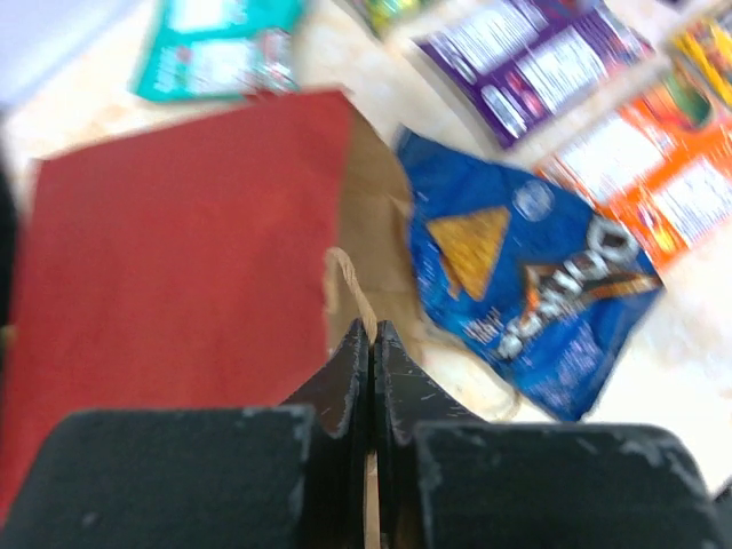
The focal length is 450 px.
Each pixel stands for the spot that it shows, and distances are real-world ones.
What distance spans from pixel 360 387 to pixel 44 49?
0.58 m

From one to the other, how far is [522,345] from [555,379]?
3.9 cm

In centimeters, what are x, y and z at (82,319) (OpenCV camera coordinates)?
(-17.6, 2.7, 26.9)

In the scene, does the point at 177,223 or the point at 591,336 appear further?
the point at 591,336

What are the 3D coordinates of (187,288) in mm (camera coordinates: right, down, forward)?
(-102, 7, 245)

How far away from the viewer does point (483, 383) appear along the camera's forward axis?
38.0 centimetres

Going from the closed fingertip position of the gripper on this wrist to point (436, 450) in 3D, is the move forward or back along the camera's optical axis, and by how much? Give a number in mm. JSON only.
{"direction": "back", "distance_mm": 116}

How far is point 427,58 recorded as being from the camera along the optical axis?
1.401 feet

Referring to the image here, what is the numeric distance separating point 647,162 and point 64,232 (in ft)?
1.44

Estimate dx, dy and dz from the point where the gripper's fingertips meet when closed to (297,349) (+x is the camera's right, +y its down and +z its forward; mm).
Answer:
(-37, 18, 72)

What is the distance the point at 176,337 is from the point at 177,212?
71 mm

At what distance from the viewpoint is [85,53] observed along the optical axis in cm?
47.1

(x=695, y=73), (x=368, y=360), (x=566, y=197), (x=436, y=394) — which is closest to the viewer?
(x=436, y=394)

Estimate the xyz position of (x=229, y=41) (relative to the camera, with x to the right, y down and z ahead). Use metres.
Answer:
(-0.135, -0.221, 0.420)

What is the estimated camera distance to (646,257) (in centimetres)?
30.0

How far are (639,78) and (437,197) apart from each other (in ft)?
0.72

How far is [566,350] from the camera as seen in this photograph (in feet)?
1.10

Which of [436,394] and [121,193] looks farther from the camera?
[121,193]

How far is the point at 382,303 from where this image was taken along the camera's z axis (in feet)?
1.14

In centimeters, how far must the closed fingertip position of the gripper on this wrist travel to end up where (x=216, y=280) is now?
12.4

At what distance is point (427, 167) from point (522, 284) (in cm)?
13.4

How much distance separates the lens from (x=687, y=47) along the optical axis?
1.268 ft

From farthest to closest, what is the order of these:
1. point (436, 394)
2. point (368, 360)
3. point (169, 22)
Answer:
point (169, 22), point (368, 360), point (436, 394)

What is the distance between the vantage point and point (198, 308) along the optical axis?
24.1 cm

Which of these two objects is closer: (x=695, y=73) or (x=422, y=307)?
(x=422, y=307)

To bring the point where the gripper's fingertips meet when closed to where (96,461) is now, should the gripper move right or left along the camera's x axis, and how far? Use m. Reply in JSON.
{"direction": "left", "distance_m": 0.021}

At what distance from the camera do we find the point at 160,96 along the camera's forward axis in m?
0.43
